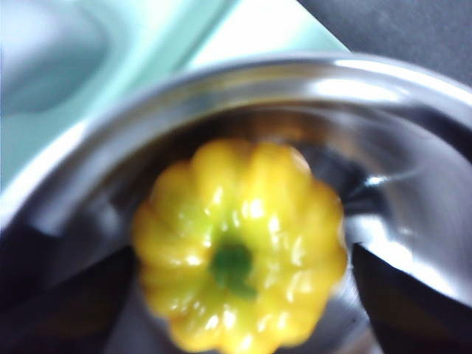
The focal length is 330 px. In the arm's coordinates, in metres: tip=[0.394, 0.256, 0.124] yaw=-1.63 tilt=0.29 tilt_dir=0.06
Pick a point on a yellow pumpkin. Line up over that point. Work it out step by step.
Yellow pumpkin: pixel (240, 243)
Spot straight below the gripper: (244, 255)
Error right in the picture ≈ -0.001 m
Error up in the picture ≈ 0.012 m
Picture right, in the arm's axes = (cos(yaw), sin(yaw)) = (cos(-1.63), sin(-1.63)) = (-0.059, -0.998)
Picture up, in the arm's axes = (-sin(yaw), cos(yaw)) = (0.998, -0.059)
Move = error right × picture right + error up × picture up = -0.001 × (-0.059, -0.998) + 0.012 × (0.998, -0.059) = (0.012, 0.000) m
Goal = tip + move = (0.394, 0.256) + (0.012, 0.000) = (0.406, 0.256) m
Distance to move = √(0.012² + 0.000²) = 0.012 m
Lined up before moving (within 0.02 m)? 0.012 < 0.02, so yes
